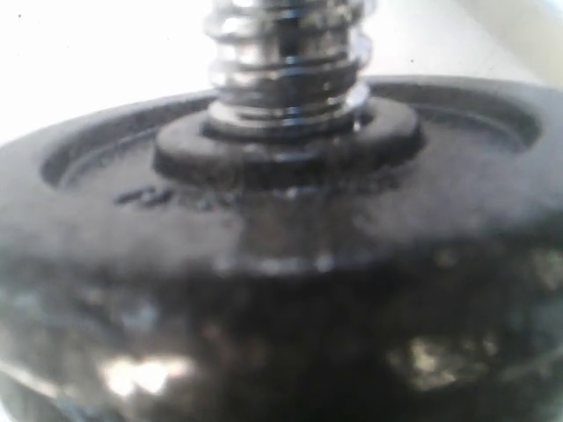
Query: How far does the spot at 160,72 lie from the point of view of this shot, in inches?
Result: ~5.7 in
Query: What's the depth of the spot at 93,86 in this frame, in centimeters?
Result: ~14.4 cm
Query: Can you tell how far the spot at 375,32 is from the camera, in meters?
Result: ~0.156 m
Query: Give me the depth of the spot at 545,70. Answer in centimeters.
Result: ~16.0 cm
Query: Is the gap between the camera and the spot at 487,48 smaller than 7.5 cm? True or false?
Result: false
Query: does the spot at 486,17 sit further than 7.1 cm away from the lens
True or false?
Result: true
